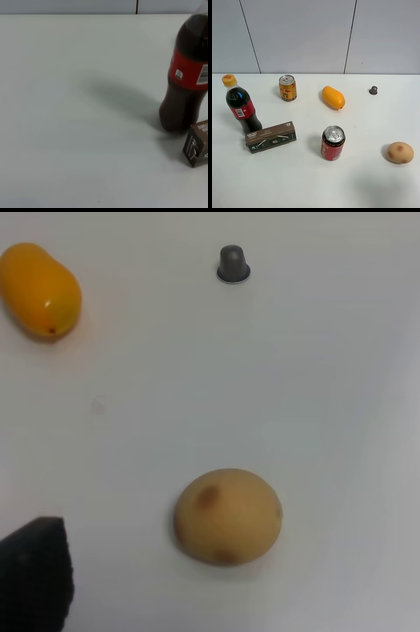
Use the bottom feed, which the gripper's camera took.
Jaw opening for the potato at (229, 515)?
7.5 centimetres
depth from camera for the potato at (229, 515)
34.8 centimetres
